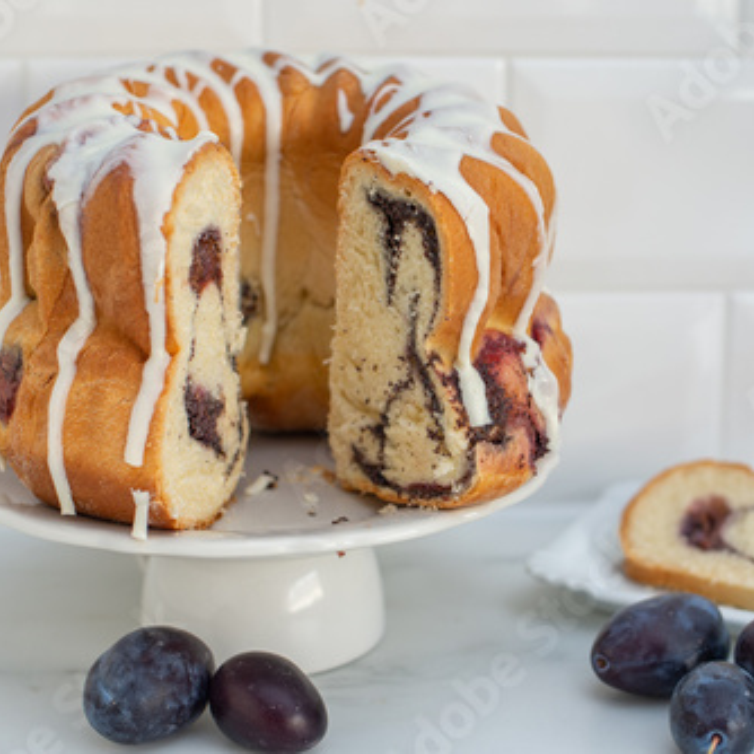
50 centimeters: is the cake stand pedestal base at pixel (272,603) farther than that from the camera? yep
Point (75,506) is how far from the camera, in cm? 67.0 centimeters
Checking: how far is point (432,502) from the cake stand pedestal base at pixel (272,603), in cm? 7.4 centimeters
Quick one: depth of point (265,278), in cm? 78.1 centimeters
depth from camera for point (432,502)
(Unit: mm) 706 millimeters
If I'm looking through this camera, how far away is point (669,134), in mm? 863 millimeters
